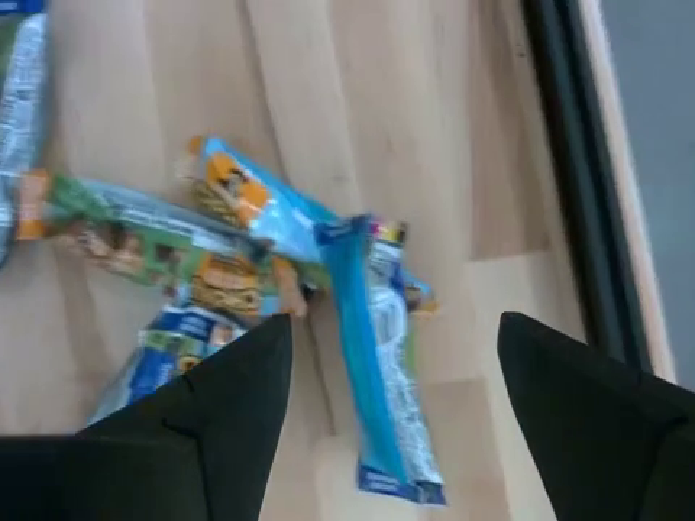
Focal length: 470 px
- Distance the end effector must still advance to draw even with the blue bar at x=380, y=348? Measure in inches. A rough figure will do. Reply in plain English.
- About 2 inches, forward only.
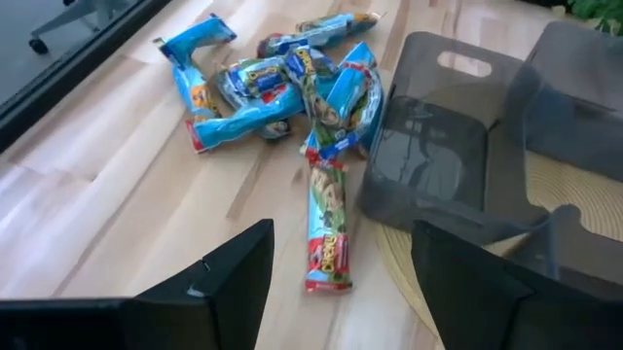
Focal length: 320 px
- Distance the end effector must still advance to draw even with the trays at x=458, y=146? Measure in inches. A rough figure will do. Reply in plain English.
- About 10 inches, forward only.
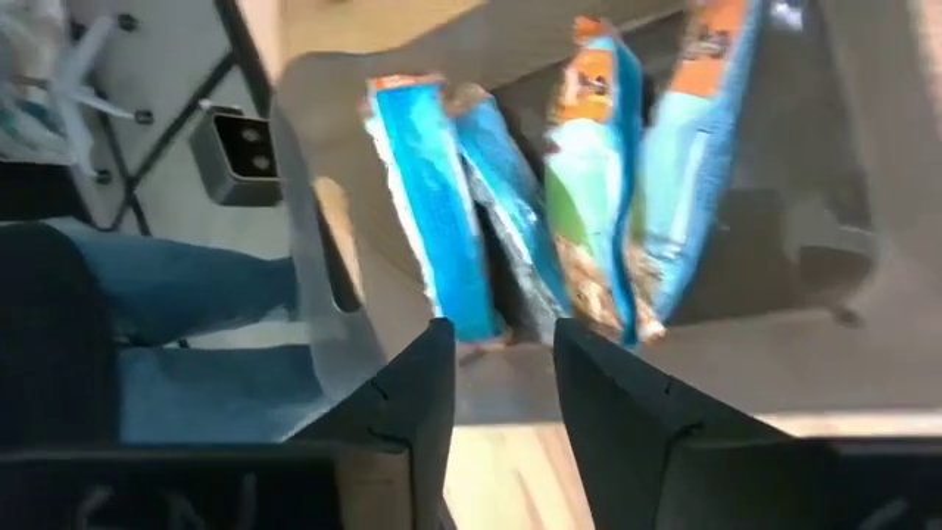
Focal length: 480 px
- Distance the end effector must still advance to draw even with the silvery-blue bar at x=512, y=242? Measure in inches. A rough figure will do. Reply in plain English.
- About 3 inches, forward only.
